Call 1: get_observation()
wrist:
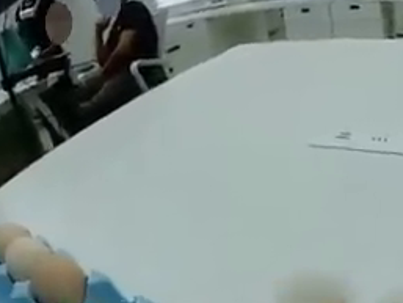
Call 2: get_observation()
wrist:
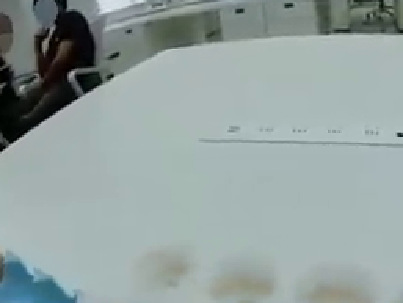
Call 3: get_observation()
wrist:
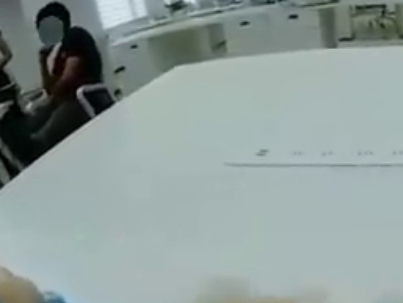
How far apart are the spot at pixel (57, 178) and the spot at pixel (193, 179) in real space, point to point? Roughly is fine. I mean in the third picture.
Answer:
28 cm
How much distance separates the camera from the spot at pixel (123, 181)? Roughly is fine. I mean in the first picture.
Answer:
Depth: 40 cm.
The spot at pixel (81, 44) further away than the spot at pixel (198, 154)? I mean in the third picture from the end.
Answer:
yes
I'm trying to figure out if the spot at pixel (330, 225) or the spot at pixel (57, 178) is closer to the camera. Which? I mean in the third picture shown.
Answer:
The spot at pixel (330, 225) is in front.
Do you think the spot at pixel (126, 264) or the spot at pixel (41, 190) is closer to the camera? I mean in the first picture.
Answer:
The spot at pixel (126, 264) is in front.
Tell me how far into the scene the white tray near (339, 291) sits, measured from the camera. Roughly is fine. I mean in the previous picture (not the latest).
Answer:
Its depth is about 16 cm.
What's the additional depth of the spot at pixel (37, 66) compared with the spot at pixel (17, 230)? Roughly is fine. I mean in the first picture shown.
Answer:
Around 129 cm, I think.
